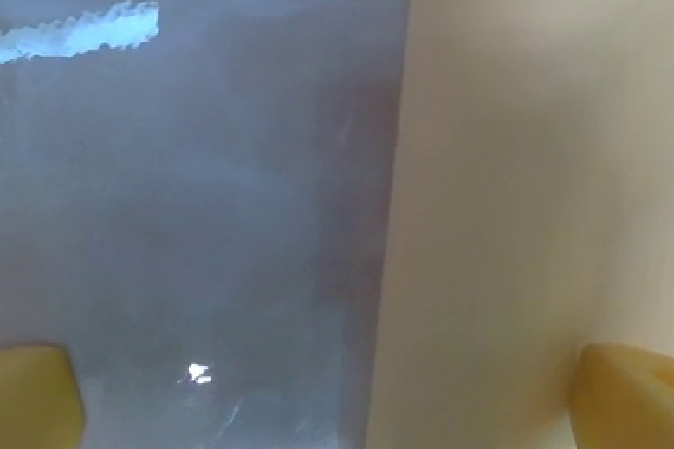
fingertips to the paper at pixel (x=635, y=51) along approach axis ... 0.016 meters.
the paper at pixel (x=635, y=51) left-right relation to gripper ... Right.
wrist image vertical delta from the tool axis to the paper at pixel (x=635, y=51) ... 0.041 meters up.
